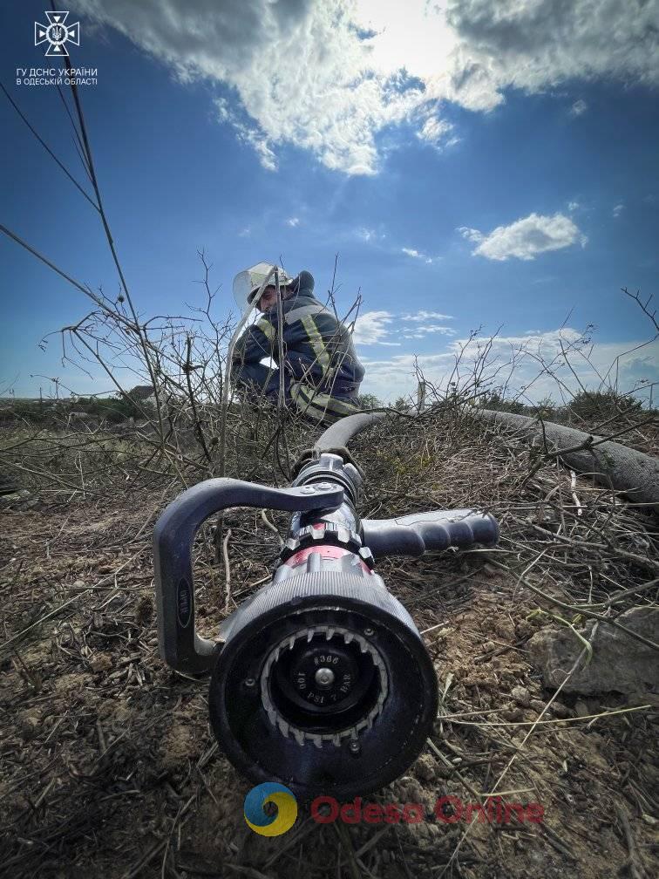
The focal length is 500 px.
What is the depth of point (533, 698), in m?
0.825
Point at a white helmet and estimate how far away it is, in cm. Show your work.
Location: (255, 282)
Edge pixels: (234, 295), (281, 268)
Span in the image = sqrt((281 - 234)^2 + (295 - 268)^2) = 54 px
True span ≈ 27.0 cm
Distance = focal length * true span / span in the image = 500 * 27.0 / 54 = 250.0 cm
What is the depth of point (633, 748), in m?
0.753
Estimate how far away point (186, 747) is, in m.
0.726
